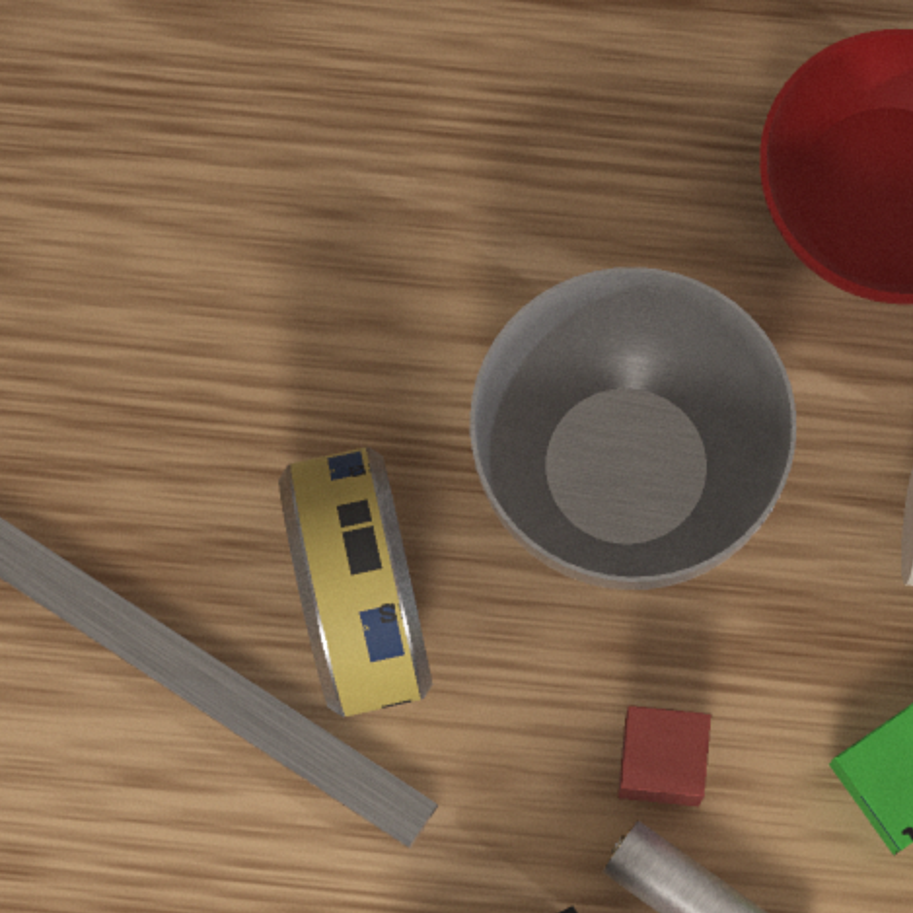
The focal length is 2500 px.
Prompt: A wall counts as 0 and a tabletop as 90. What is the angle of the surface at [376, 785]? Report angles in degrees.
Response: 90

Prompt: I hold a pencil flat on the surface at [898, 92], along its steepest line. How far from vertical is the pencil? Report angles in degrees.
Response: 34

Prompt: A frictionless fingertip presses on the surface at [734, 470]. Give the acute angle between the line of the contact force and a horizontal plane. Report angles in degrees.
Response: 40

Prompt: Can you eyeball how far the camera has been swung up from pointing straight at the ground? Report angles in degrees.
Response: 15

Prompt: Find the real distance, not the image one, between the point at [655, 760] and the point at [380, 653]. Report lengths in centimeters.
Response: 10.3

